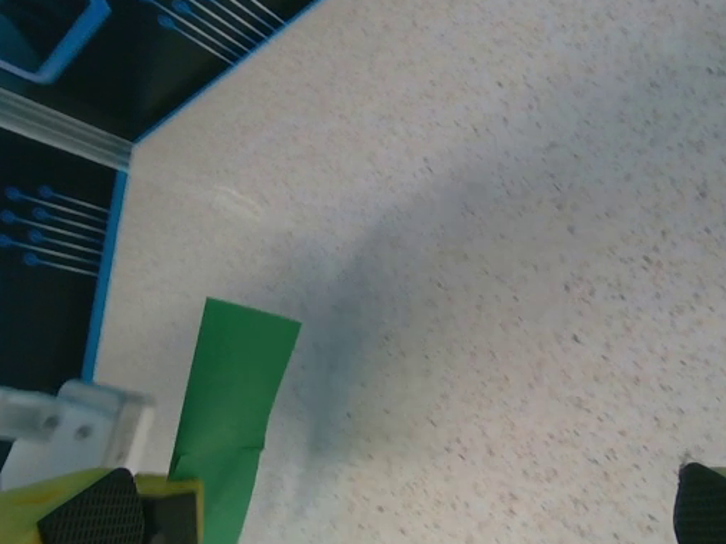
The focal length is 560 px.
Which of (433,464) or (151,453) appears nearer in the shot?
(433,464)

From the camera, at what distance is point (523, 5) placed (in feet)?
1.34

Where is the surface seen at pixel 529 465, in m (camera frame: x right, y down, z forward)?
(0.096, 0.113, 0.316)

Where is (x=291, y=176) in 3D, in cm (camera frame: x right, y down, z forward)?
(-7.1, -9.5, 57.3)

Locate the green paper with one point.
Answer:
(234, 397)

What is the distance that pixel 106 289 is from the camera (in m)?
0.88

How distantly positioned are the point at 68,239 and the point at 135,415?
0.73 m

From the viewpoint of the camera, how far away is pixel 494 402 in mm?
343

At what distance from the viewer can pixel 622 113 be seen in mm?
330

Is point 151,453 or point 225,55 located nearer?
point 151,453

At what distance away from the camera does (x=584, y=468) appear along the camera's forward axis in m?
0.29

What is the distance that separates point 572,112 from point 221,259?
410 millimetres

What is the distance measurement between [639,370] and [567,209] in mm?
108

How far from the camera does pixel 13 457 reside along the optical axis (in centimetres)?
26.3

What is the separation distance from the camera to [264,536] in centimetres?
46.5

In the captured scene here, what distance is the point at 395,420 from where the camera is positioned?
1.298 feet

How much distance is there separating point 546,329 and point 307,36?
0.45 m

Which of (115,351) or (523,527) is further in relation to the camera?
(115,351)
